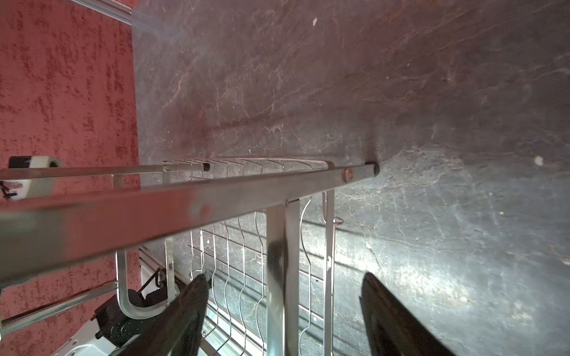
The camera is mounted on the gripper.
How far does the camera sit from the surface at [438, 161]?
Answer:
17.3 centimetres from the camera.
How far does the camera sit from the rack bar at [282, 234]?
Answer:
9.0 centimetres from the camera.
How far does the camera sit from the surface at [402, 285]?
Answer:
19.6 centimetres from the camera.
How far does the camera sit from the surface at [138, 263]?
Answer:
72.3 centimetres from the camera.
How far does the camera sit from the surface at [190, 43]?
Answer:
41.5 centimetres from the camera.
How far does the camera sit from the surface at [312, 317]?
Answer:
26.5 centimetres from the camera.
